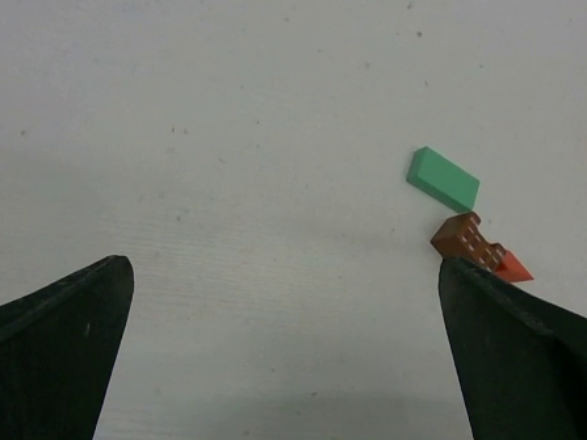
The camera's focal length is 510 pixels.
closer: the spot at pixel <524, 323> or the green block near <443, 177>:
The spot at pixel <524, 323>
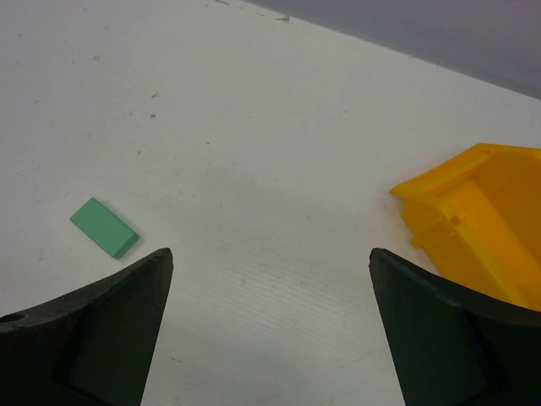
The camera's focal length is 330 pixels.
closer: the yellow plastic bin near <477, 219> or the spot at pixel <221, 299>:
The spot at pixel <221, 299>
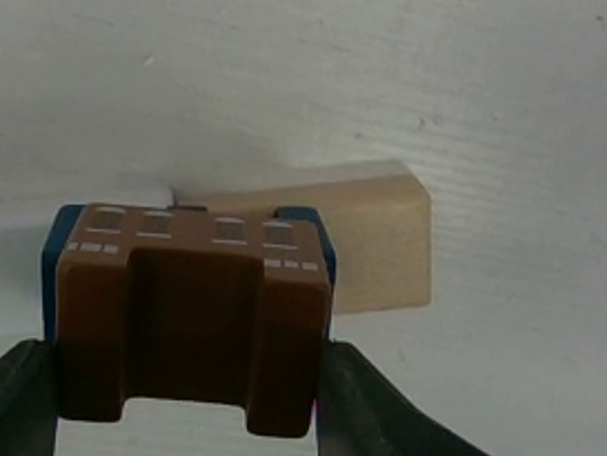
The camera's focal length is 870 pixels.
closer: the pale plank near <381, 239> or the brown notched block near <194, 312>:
The brown notched block
